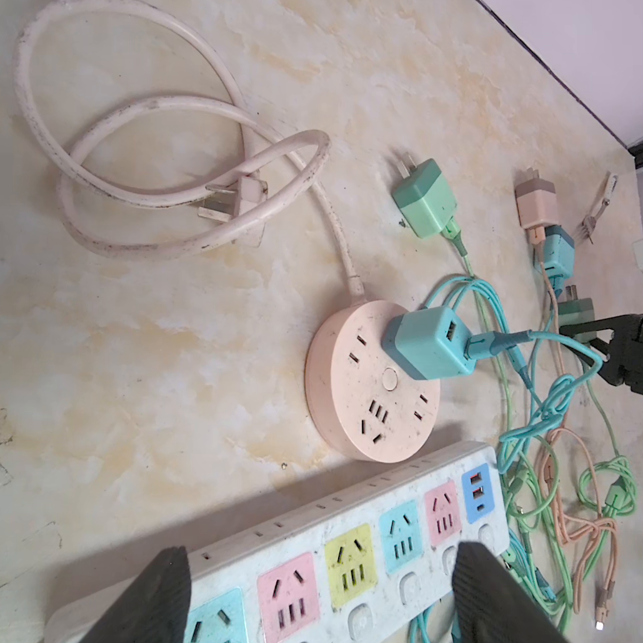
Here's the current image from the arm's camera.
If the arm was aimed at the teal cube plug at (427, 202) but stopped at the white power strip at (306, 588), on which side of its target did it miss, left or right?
Left
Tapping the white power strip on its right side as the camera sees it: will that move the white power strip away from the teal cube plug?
Yes
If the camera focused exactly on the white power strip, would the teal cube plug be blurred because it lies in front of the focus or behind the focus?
Behind the focus
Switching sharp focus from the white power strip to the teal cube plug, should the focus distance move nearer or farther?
Farther
